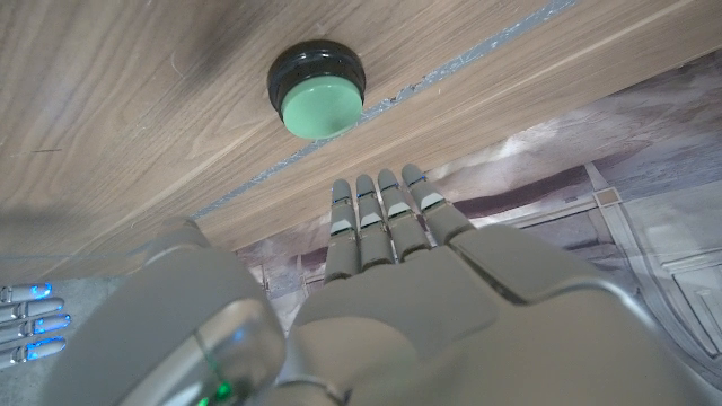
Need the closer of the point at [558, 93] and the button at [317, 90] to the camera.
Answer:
The button at [317, 90]
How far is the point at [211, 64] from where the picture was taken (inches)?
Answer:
About 7.4 inches
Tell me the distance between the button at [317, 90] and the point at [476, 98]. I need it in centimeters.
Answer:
About 22.3 centimeters
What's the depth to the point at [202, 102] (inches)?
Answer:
About 8.6 inches
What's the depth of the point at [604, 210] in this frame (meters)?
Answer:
About 0.401 meters
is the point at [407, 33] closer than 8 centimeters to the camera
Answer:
No
